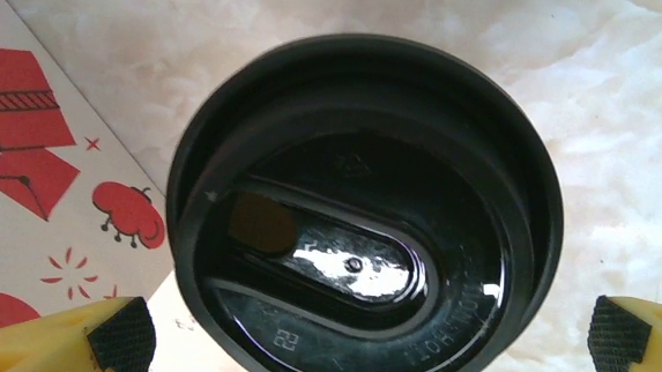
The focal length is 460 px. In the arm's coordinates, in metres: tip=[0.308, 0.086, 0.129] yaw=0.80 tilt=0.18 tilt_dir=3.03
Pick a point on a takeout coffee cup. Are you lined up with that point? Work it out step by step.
Takeout coffee cup: pixel (364, 218)
Spot straight below the gripper: (380, 271)
Error right in the picture ≈ -0.003 m
Error up in the picture ≈ 0.016 m
Picture right, in the arm's axes = (cos(yaw), sin(yaw)) = (cos(0.80), sin(0.80)) = (0.697, 0.717)
Picture up, in the arm's axes = (-sin(yaw), cos(yaw)) = (-0.717, 0.697)
Move = error right · picture right + error up · picture up = -0.003 · (0.697, 0.717) + 0.016 · (-0.717, 0.697) = (-0.014, 0.009) m
Goal = tip + move = (0.308, 0.086) + (-0.014, 0.009) = (0.294, 0.095) m
Distance to move = √((-0.014)² + 0.009²) = 0.017 m
Lined up (within 0.02 m)? 0.017 < 0.02, so yes
